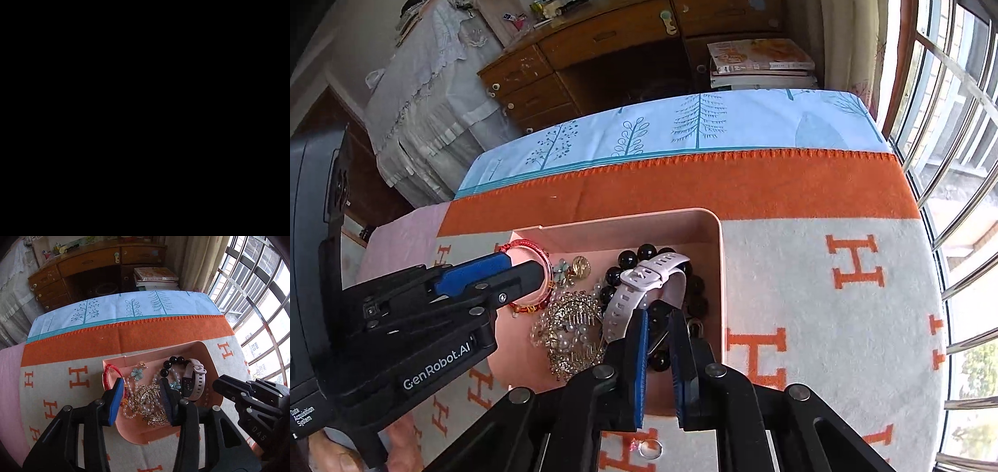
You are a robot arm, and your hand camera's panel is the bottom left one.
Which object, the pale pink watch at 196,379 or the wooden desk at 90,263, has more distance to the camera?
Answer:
the wooden desk
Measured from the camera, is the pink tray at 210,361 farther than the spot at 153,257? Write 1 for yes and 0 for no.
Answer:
0
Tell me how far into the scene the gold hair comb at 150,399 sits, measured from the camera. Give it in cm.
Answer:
17.3 cm
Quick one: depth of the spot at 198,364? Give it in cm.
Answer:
15.3 cm
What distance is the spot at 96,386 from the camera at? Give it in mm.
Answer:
183 mm
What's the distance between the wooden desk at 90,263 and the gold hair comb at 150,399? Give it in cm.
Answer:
91.9 cm
